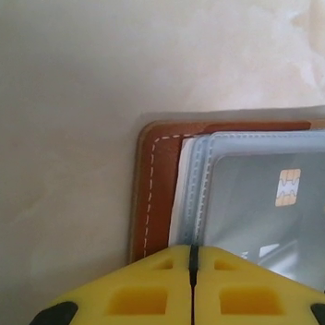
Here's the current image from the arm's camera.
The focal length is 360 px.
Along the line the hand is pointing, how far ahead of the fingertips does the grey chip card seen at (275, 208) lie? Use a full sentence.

Looking down the gripper's axis, the fingertips are behind the grey chip card seen at (275, 208) by 1.8 centimeters.

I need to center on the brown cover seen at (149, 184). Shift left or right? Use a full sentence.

For alignment with the brown cover seen at (149, 184), the direction of travel is left.

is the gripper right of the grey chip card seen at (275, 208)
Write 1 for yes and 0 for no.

0

